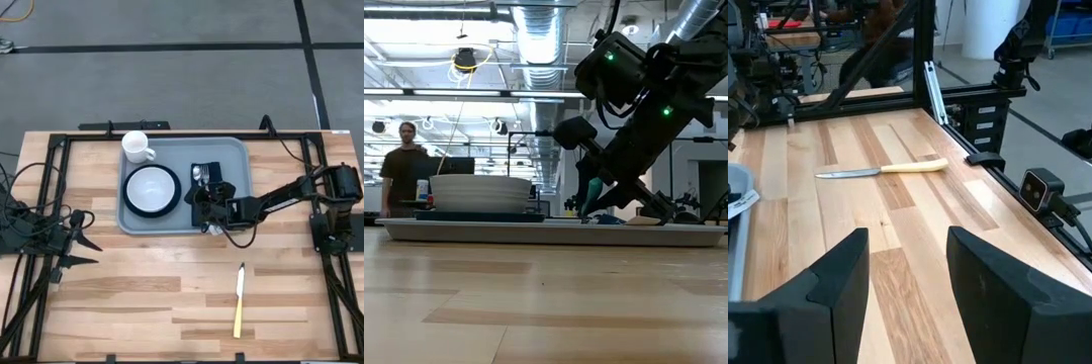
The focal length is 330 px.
The knife near column 879, row 169 closer than 100 cm to the fingertips?
Answer: Yes.
